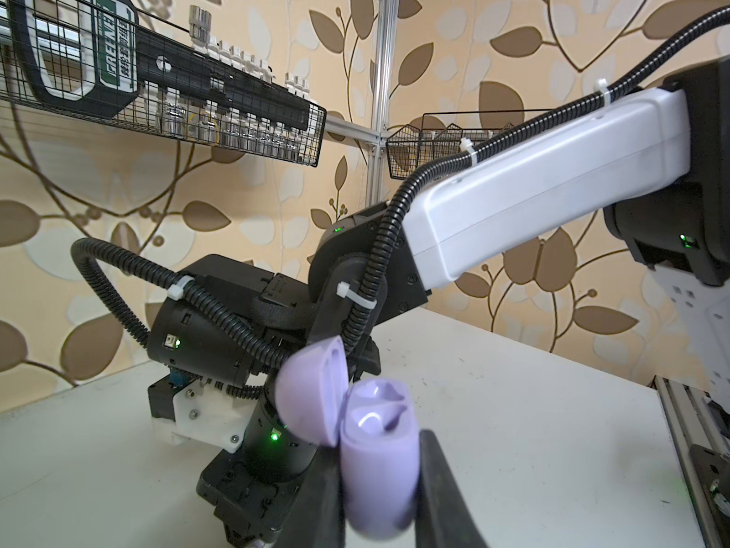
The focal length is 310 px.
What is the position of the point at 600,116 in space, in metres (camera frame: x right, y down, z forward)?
(0.135, -0.084, 0.166)

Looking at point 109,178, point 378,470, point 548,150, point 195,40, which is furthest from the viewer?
point 109,178

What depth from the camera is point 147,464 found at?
345 millimetres

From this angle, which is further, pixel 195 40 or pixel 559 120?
pixel 195 40

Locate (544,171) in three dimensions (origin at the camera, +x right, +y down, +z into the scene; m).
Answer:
(0.103, -0.055, 0.168)

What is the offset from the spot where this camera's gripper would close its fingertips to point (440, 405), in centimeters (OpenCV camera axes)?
(11.2, 13.7, 36.6)

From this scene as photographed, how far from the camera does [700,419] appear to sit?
1.505 ft

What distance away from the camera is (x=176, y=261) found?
0.550 metres

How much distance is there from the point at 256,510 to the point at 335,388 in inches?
7.00

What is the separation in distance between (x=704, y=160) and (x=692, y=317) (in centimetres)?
14.5

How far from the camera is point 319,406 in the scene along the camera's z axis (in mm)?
81

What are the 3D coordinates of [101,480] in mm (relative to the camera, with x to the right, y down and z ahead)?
(-267, 197, 326)

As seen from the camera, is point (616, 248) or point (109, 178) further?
point (616, 248)

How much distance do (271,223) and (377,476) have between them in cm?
66.2

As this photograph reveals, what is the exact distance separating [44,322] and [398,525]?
1.875 ft

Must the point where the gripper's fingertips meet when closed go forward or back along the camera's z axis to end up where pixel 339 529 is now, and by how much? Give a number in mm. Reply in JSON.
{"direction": "back", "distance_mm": 22}

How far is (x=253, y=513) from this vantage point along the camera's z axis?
0.670 feet

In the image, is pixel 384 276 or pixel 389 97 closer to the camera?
pixel 384 276

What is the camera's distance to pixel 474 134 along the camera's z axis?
703mm

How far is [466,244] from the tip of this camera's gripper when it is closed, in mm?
118

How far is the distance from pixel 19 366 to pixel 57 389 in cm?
5.5

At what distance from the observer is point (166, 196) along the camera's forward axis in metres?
0.517

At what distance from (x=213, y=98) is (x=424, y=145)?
519 millimetres

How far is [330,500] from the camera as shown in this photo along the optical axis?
2.69 inches

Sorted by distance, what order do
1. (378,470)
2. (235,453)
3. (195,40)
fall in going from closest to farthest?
(378,470) → (235,453) → (195,40)

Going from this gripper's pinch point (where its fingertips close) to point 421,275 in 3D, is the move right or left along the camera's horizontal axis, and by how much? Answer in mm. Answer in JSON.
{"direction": "right", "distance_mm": 29}

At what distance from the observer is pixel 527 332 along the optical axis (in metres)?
0.722
